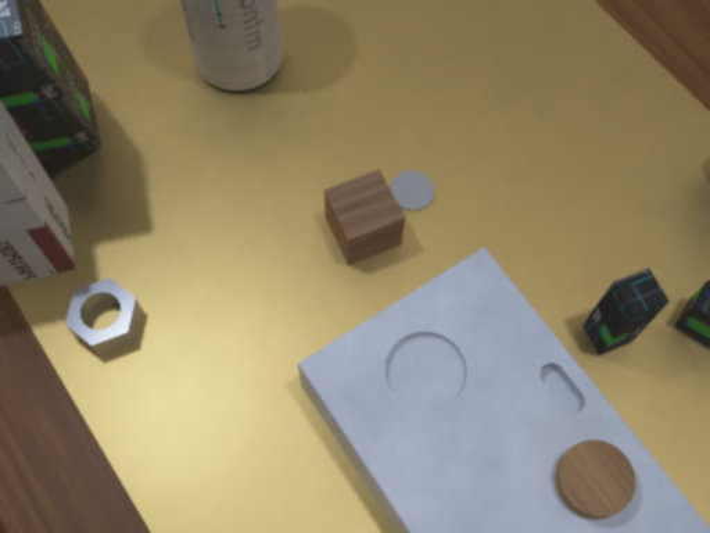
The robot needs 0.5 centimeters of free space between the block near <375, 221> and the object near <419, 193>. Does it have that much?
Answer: yep
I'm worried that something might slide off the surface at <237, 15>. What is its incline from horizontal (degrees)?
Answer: ~90°
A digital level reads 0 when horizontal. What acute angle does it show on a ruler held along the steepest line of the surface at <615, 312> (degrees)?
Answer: ~90°
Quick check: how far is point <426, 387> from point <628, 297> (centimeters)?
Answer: ~10.2 centimeters
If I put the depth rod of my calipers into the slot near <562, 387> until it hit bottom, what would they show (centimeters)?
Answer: ~0.7 centimeters
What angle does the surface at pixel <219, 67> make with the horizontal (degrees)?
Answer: ~90°
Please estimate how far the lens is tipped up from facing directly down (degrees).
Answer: ~24°
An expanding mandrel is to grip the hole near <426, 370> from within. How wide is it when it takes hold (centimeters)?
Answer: ~3.8 centimeters
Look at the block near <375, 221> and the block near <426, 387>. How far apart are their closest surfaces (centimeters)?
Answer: ~3.7 centimeters
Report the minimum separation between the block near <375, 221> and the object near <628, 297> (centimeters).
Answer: ~10.5 centimeters
